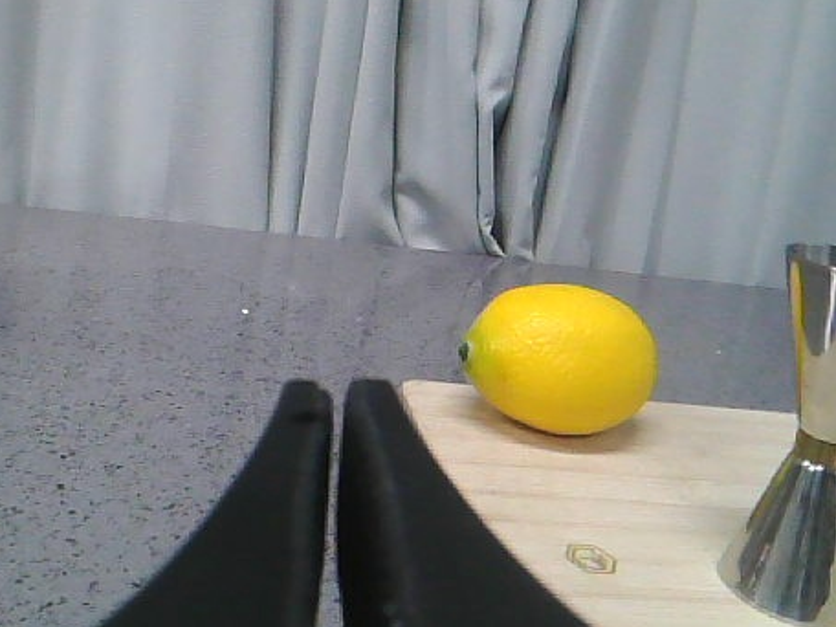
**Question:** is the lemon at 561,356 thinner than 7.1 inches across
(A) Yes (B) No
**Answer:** A

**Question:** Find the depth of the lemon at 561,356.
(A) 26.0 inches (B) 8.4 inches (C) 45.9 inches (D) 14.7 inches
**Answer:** D

